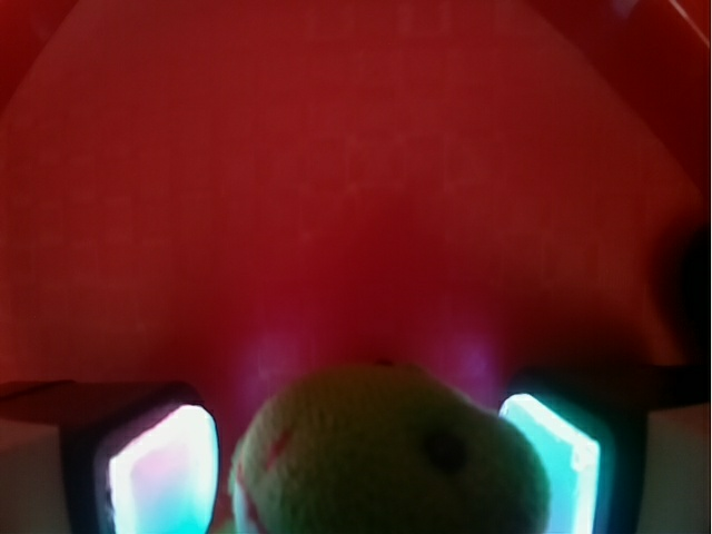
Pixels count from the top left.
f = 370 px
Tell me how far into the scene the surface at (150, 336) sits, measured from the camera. The surface at (150, 336) lies at roughly 85 millimetres from the camera.
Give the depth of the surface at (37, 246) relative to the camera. The range from the camera to the surface at (37, 246) is 85 millimetres.
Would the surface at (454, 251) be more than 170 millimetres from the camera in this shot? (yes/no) no
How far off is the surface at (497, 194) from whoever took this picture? Seen from the camera, the surface at (497, 194) lies at a depth of 78 millimetres.
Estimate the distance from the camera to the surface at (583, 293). The surface at (583, 293) has a depth from the camera of 78 millimetres.
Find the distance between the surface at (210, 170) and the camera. Along the camera's viewing axis, the surface at (210, 170) is 81 millimetres out.
